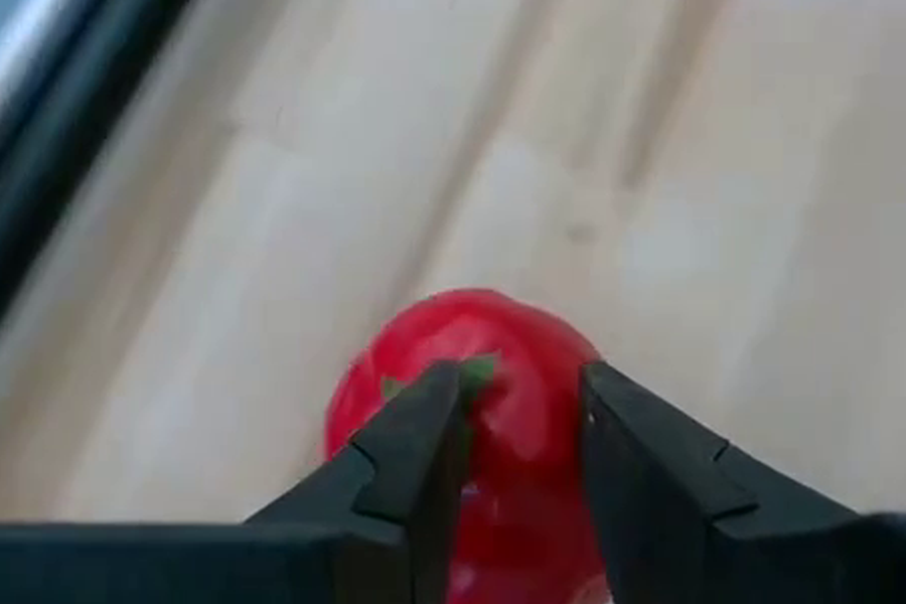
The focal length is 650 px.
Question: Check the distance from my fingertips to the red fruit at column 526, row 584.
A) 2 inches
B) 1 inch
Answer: B

